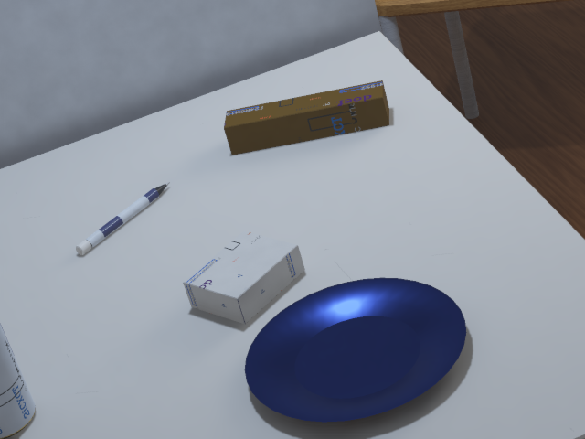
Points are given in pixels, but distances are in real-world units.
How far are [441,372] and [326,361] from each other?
0.12m

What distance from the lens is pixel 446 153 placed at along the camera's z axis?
5.522 feet

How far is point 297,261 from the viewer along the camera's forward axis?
5.063 feet

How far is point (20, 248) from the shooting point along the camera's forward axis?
1.74 metres

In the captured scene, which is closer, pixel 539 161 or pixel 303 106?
pixel 303 106

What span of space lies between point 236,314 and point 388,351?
17.8 centimetres

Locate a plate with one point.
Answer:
[355,349]

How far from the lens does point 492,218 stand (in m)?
1.55

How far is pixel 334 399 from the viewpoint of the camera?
136.2cm

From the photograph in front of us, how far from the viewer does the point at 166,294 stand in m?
1.58

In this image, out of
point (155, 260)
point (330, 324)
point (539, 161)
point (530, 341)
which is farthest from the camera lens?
point (539, 161)

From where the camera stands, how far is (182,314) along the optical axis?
1.54 m

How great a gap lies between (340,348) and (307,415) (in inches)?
4.22

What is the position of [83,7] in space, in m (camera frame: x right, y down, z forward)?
(-0.261, -0.265, 1.884)

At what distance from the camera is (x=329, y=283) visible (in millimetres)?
1526

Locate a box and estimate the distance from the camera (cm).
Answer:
[244,276], 151.3 cm

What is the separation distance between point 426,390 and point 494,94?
73.81 inches

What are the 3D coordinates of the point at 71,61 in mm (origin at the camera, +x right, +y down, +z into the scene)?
(-280, -200, 1912)

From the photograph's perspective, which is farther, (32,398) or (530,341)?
(32,398)
